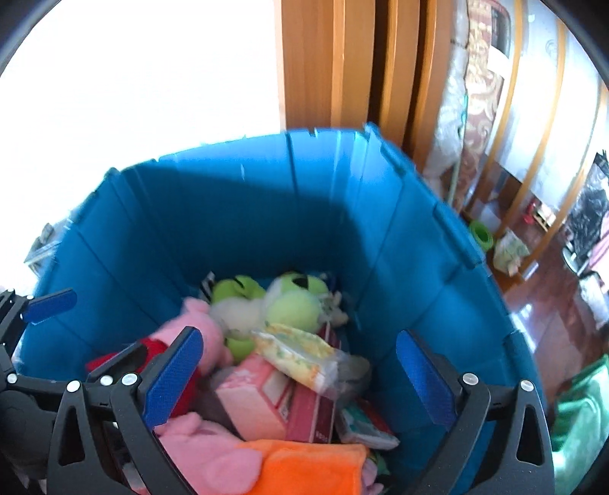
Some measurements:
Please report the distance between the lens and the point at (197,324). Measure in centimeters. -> About 23.9 centimeters
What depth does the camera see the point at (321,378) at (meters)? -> About 0.169 meters
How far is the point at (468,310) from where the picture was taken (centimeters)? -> About 13.1 centimeters
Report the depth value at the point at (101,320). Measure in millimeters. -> About 201 millimeters
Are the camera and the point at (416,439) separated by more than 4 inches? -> Yep
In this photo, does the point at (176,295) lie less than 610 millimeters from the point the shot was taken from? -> Yep
